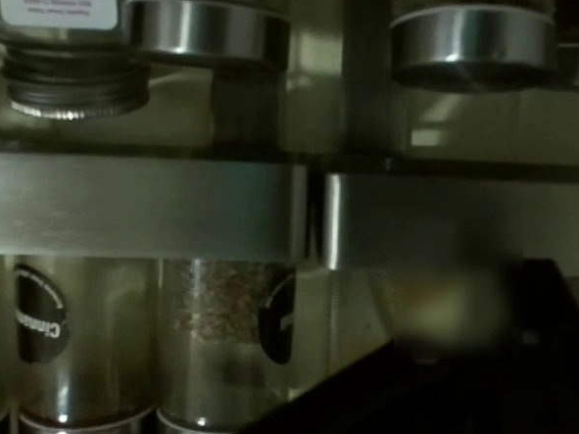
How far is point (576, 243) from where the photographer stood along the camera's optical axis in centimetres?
18.1

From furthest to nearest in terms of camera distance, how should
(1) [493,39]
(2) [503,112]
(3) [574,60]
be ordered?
(2) [503,112]
(3) [574,60]
(1) [493,39]

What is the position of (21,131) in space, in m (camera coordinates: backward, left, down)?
(-0.261, 0.090, -0.029)

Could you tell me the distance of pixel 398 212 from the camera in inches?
7.09

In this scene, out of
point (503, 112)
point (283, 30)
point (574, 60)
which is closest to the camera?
point (283, 30)

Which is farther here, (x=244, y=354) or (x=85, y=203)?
(x=244, y=354)

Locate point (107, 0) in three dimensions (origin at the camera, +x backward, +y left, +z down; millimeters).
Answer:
(-209, 49, -60)

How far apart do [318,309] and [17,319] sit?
10.0 cm

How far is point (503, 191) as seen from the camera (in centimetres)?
17.9

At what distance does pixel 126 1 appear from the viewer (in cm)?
19.3

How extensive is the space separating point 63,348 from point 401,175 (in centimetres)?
11.8

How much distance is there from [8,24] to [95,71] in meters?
0.025

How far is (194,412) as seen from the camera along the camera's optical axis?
0.231 metres

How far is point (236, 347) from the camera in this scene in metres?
0.227

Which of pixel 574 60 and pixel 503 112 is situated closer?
pixel 574 60

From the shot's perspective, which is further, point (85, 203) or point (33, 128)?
point (33, 128)

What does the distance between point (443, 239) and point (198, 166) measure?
0.209 ft

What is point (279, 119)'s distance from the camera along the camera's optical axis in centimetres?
25.9

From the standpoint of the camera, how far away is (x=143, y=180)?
180mm

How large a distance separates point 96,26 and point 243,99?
0.059 m

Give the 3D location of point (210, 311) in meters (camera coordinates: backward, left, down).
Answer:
(-0.225, 0.024, 0.029)

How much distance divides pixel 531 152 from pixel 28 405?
0.191m

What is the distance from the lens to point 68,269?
225mm
